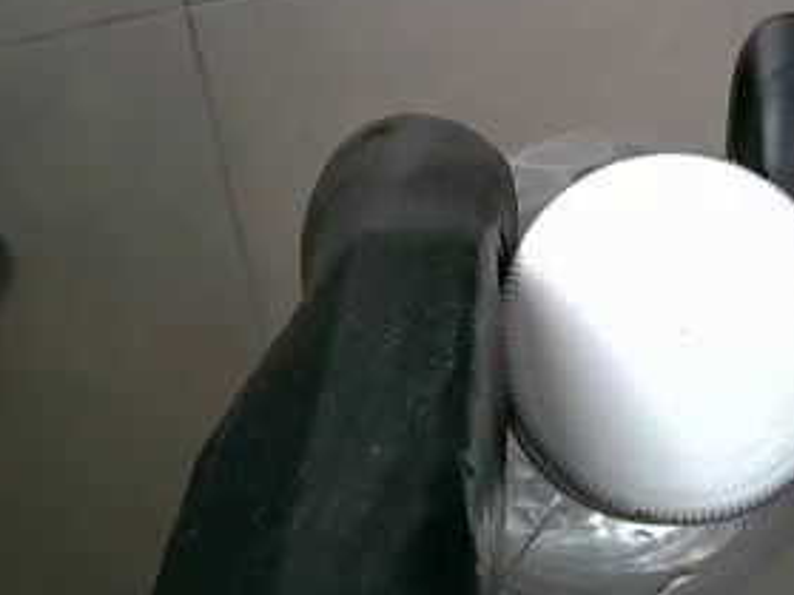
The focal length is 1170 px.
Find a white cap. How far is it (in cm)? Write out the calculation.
Position in the image: (675, 297)
Edge pixels: (668, 154), (686, 521)
Size in the image = √((686 - 668)² + (521 - 154)²) = 367 px
Actual size ≈ 2.8 cm
Depth = focal length × actual size / size in the image = 1170 × 2.8 / 367 = 8.9 cm
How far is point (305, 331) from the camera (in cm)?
6.8
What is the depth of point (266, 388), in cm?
6.5
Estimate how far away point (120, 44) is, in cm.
70.4
